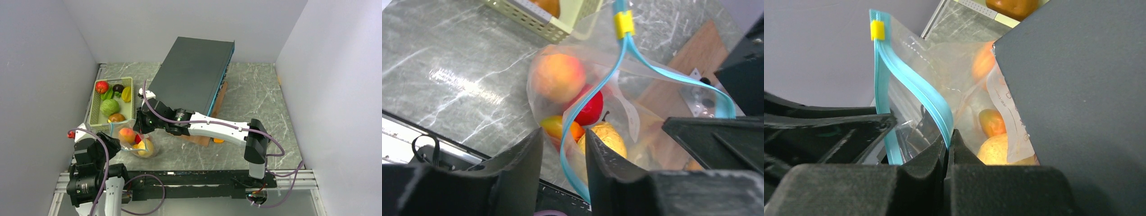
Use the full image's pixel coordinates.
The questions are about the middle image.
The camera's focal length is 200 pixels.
<question>How far past the fingertips, in the pointing direction, is the yellow pear at [608, 137]? Use m. Leave out the unit.</question>
<answer>0.051</answer>
<question>Along the direction of approach, how far does the yellow slider at [623, 23] lie ahead of the tips? Use m. Leave out the unit.</question>
<answer>0.048</answer>
<question>Is the yellow slider at [623, 23] found on the right side of the jaws from the camera's view?</question>
<answer>yep</answer>
<question>Should the TCP slide left or right to align with the yellow pear at [608, 137]?</question>
<answer>right</answer>
